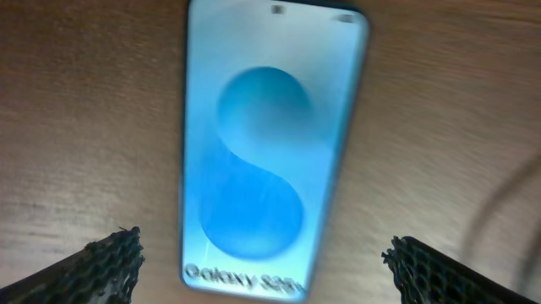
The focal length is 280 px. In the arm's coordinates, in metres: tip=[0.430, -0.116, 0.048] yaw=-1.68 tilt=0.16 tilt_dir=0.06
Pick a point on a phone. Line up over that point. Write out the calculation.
Phone: at (275, 51)
Spot straight below the gripper: (272, 188)
Offset right in the image ≈ 0.001 m
Offset up in the image ≈ 0.067 m
Image right, in the arm's axes = (cos(yaw), sin(yaw)) = (cos(-1.68), sin(-1.68)) = (-0.109, -0.994)
Image up, in the arm's axes = (-sin(yaw), cos(yaw)) = (0.994, -0.109)
Move = offset right * image right + offset up * image up = 0.001 * (-0.109, -0.994) + 0.067 * (0.994, -0.109) = (0.066, -0.008) m
Target = tip + move = (0.430, -0.116) + (0.066, -0.008) = (0.496, -0.124) m
Length of the move = sqrt(0.066^2 + (-0.008)^2) = 0.066 m
Lined up already (within 0.02 m)? 0.066 >= 0.02, so no
